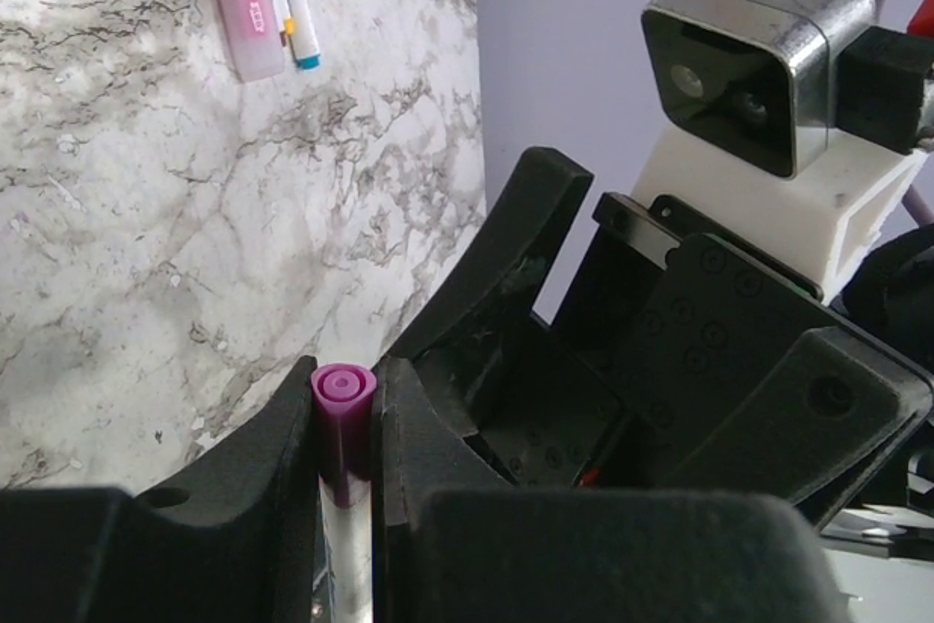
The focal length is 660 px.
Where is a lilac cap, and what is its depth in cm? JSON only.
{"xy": [343, 383], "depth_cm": 12.3}
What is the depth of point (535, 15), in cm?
66.6
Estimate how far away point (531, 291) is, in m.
0.191
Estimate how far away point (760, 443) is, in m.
0.134
